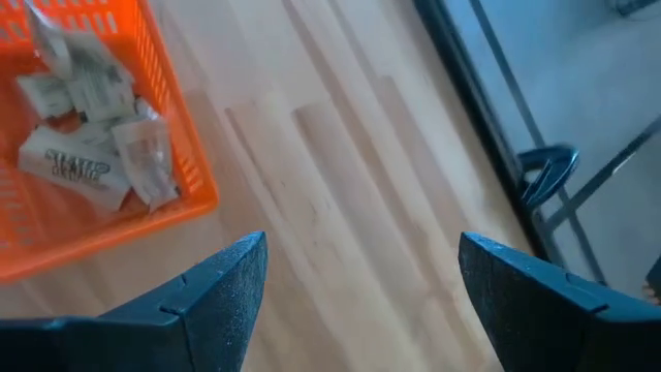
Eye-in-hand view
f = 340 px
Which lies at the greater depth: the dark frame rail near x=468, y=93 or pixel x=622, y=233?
pixel x=622, y=233
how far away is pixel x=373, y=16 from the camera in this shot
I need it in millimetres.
328 millimeters
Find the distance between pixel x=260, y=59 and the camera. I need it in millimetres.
277 millimeters
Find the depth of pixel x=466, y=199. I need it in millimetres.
351 millimeters
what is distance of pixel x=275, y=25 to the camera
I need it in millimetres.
286 millimeters
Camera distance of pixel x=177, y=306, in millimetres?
61 millimeters
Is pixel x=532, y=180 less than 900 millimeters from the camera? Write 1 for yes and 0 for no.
1
